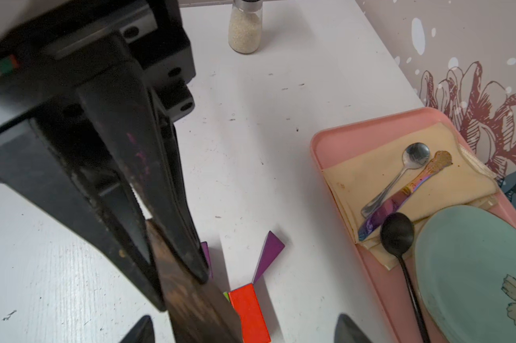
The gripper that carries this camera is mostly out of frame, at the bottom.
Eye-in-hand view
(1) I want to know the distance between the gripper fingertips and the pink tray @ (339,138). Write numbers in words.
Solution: Sixteen inches
